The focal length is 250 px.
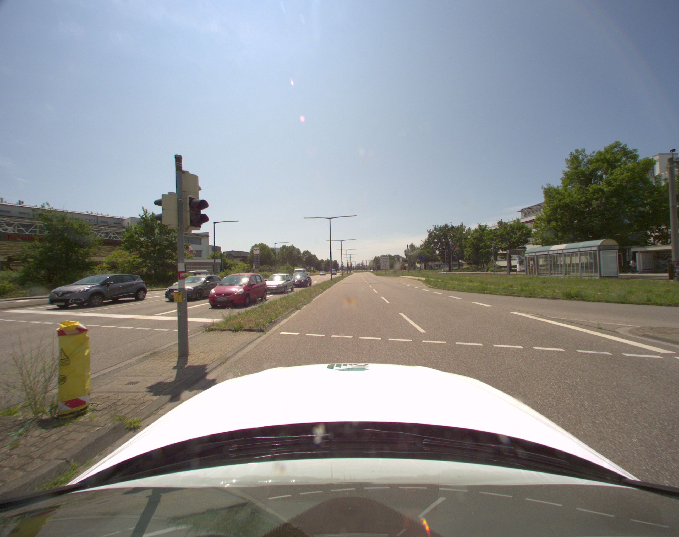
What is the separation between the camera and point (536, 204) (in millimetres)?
58287

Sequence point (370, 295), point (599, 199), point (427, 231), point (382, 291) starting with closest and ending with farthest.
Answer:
point (370, 295) → point (382, 291) → point (599, 199) → point (427, 231)

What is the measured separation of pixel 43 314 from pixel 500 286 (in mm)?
22874

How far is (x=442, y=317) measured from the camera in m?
8.03

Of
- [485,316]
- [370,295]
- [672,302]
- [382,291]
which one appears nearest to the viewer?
[485,316]

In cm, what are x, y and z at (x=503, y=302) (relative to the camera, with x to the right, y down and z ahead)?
(735, 160, 1172)

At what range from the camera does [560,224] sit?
33.1 metres

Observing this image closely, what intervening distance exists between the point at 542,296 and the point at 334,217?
86.1 ft

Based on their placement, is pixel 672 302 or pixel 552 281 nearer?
pixel 672 302

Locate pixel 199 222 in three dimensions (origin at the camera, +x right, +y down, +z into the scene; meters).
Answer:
(-2.82, -0.85, 4.95)

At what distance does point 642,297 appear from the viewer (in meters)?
10.3

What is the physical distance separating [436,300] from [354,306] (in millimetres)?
4627

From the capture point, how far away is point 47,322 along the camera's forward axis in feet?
27.7

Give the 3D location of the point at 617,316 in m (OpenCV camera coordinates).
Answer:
(8.26, 1.49, 7.68)

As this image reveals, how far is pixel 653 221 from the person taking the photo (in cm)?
3066

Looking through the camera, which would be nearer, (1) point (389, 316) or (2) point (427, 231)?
(1) point (389, 316)

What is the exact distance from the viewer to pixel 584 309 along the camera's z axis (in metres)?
9.26

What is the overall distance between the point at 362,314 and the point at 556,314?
20.6 ft

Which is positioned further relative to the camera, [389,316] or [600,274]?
[600,274]

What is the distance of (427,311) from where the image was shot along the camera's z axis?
938 cm

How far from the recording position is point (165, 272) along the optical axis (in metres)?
4.75

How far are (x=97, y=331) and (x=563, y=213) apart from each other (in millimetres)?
43677

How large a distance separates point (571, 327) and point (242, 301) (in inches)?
445
